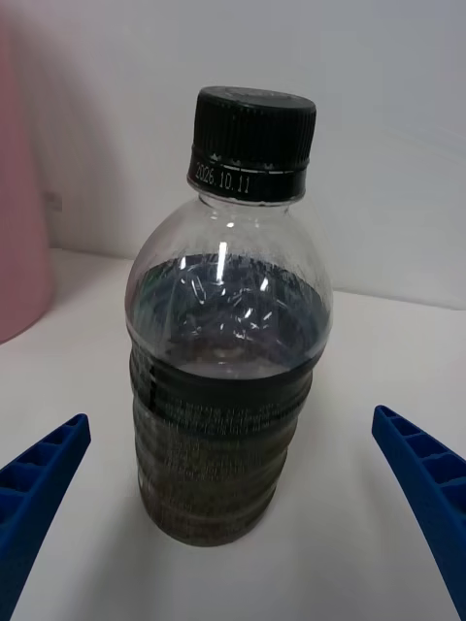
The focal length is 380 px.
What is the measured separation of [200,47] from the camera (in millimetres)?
270

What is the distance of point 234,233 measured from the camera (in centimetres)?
10.5

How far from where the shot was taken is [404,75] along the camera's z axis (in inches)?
10.39

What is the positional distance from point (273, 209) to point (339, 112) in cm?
23.1

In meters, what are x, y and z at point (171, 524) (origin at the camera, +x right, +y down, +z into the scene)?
(-0.026, 0.095, 0.170)

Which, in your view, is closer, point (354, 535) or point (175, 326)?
point (175, 326)

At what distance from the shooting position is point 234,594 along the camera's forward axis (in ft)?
0.538

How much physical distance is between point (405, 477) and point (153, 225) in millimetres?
306

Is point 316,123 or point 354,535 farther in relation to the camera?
point 316,123

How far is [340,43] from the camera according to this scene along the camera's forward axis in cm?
25.8

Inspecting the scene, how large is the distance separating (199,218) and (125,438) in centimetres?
15.9

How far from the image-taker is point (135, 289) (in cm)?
11.9

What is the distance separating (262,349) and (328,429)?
0.156 meters

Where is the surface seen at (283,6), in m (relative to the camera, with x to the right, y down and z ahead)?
(0.037, -0.205, 0.251)

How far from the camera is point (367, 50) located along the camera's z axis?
10.20 inches

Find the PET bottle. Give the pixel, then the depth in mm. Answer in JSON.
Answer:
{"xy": [228, 330], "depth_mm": 105}

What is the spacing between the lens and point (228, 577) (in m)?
0.169

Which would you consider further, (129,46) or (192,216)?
(129,46)
